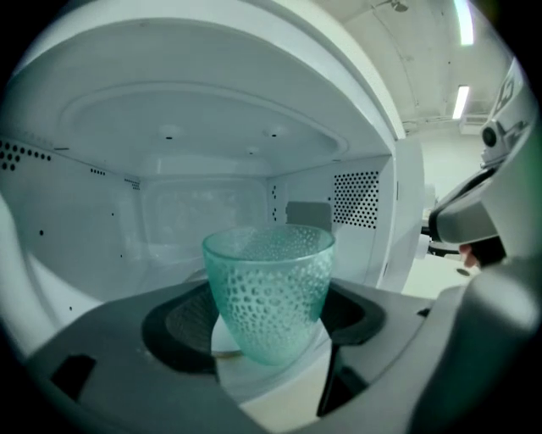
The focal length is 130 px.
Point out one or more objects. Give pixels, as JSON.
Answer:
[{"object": "white turntable", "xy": [228, 340]}, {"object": "pale green dimpled glass cup", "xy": [268, 288]}, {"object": "cavity walls", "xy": [76, 211]}]

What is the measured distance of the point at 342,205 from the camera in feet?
0.499

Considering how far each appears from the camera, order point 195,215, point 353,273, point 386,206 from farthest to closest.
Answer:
point 195,215, point 353,273, point 386,206

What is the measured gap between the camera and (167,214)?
8.38 inches

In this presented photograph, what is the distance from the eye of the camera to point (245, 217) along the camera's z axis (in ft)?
0.984

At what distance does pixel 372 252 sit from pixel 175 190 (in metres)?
0.331

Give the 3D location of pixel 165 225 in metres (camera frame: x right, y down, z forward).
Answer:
(-0.211, 0.018, 0.213)

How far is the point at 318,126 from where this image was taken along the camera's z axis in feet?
0.228

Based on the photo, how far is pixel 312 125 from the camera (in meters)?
0.069

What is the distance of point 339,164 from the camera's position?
0.148 metres

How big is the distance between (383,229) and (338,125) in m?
0.114

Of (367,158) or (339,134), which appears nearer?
(339,134)

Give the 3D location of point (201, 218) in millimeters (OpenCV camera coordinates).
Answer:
(-146, 3, 250)

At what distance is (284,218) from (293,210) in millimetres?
32

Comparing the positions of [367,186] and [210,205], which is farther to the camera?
[210,205]

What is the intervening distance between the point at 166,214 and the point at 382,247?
1.135ft

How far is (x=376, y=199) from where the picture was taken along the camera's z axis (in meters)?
0.115

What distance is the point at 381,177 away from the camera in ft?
0.346
